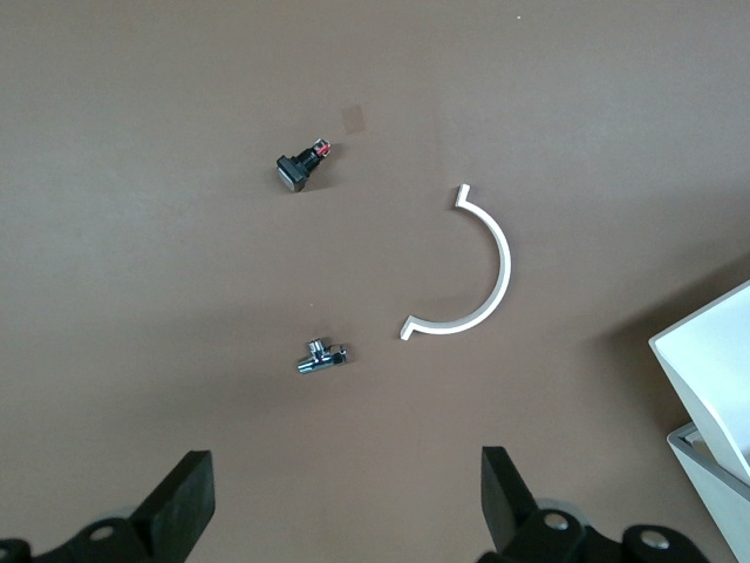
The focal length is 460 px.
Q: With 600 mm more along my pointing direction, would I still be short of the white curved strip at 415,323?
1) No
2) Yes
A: 1
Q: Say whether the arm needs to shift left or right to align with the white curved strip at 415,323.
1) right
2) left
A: 1
